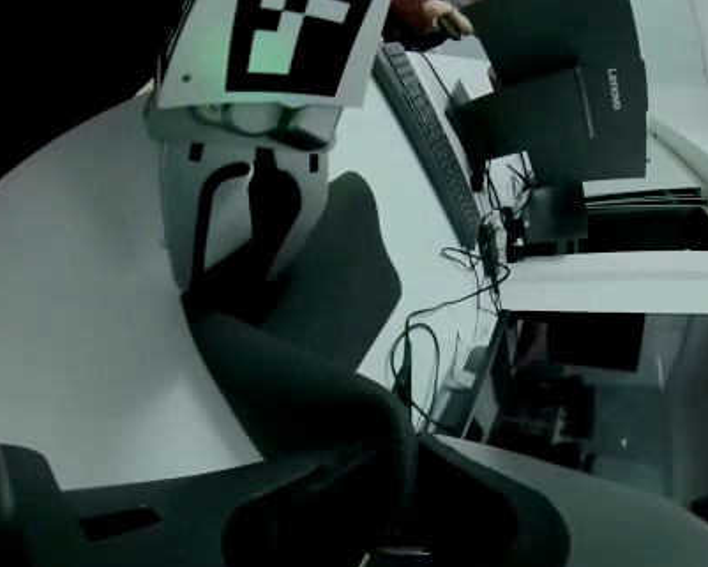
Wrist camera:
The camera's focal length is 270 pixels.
Between the spot at pixel (429,380) and the spot at pixel (542,246), what's the distance? Report lengths in cm. Leave out the unit.

65

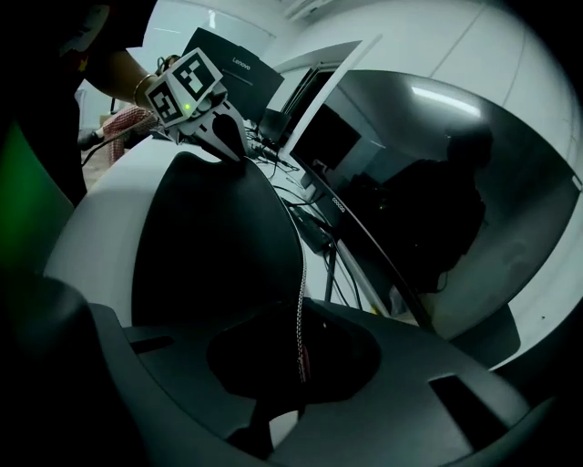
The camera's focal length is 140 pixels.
Between the spot at pixel (380,309) and the spot at pixel (370,294), what's the distance? Report lengths in cm. Leave out the unit.

4

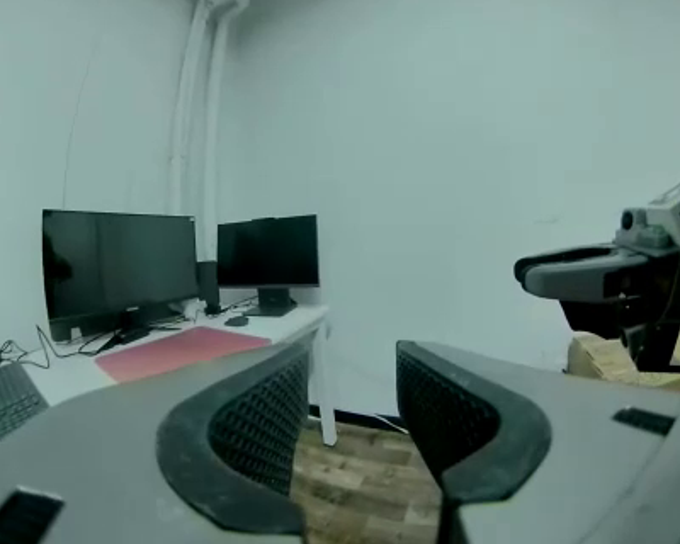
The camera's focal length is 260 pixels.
Between the spot at pixel (378,220) and the spot at pixel (330,373), what's the distance? Report lengths in cm. Leave out the unit.

89

